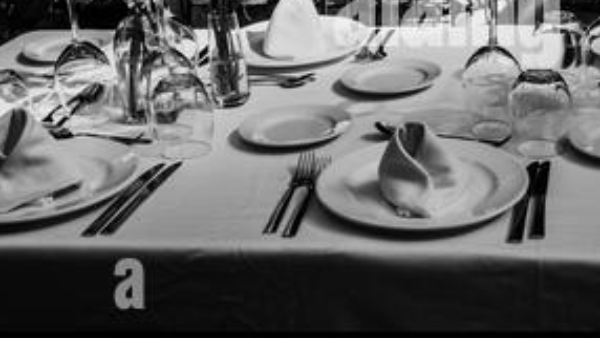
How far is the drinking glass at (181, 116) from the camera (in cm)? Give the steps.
Opposite edges: (182, 71), (182, 161)
Actual size across the view ≈ 15.1 cm
Size in pixels = 161 - 71 = 90 px
Focal length ≈ 1040 px
Depth = focal length × actual size / size in pixels = 1040 × 15.1 / 90 = 174.5 cm
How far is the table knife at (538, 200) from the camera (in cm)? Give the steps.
Opposite edges: (541, 162), (535, 239)
Actual size across the view ≈ 11.2 cm
Size in pixels = √((541 - 535)² + (239 - 162)²) = 77 px
Depth = focal length × actual size / size in pixels = 1040 × 11.2 / 77 = 151.3 cm
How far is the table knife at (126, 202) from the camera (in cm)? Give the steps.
Opposite edges: (84, 236), (163, 163)
Actual size across the view ≈ 16.2 cm
Size in pixels = √((163 - 84)² + (236 - 163)²) = 108 px
Depth = focal length × actual size / size in pixels = 1040 × 16.2 / 108 = 156.0 cm
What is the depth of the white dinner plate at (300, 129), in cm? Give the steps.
Opposite edges: (236, 133), (351, 121)
Actual size across the view ≈ 20.5 cm
Size in pixels = √((351 - 236)² + (133 - 121)²) = 116 px
Depth = focal length × actual size / size in pixels = 1040 × 20.5 / 116 = 183.8 cm
